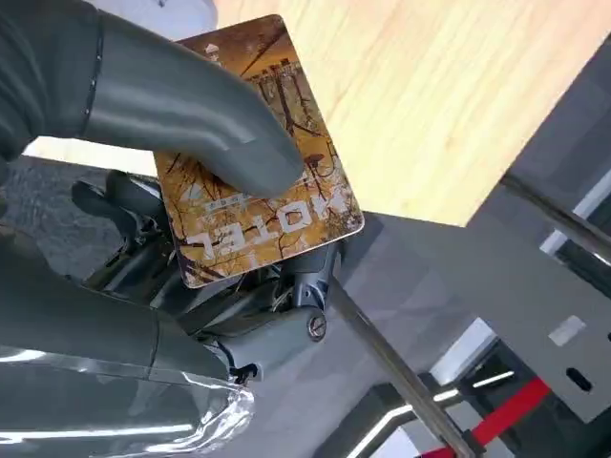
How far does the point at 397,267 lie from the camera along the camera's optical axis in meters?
2.04

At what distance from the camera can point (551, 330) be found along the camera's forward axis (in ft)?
2.76

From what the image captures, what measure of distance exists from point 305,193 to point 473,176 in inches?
16.04

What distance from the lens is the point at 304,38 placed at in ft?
0.86

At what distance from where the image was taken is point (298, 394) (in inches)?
91.42

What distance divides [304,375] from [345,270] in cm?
74.7

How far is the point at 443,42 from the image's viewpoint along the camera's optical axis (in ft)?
1.08

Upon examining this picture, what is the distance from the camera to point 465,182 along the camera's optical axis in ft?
1.56

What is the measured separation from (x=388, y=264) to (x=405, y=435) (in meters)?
1.39

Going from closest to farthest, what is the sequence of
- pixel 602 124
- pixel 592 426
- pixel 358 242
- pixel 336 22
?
pixel 336 22, pixel 592 426, pixel 358 242, pixel 602 124

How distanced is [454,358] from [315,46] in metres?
3.38

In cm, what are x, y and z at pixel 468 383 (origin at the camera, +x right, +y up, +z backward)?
(136.0, -129.4, -348.9)

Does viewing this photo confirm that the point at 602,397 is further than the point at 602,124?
No

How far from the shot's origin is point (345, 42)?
28.2cm

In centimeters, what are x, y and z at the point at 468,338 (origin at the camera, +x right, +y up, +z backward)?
(124.7, -84.2, -320.8)

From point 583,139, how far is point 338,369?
1859 millimetres

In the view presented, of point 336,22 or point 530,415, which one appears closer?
point 336,22

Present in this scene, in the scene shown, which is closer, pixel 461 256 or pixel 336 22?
pixel 336 22

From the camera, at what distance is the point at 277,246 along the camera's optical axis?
120 mm

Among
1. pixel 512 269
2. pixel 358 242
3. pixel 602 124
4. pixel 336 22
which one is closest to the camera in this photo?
pixel 336 22

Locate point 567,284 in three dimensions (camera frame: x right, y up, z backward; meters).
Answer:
(0.530, -0.114, -0.852)

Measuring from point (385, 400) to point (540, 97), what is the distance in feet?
9.00

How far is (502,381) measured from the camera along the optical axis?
11.521 ft
